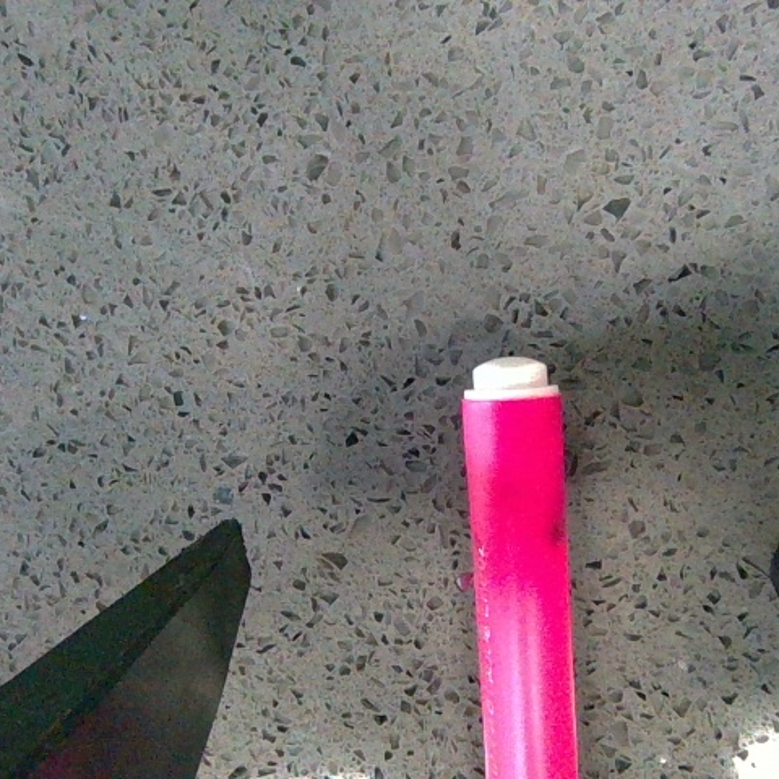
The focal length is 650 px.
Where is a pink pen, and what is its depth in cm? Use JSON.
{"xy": [513, 409], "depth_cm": 9.5}
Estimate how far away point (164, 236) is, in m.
0.118
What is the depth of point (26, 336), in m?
0.125
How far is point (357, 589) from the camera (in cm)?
11.5
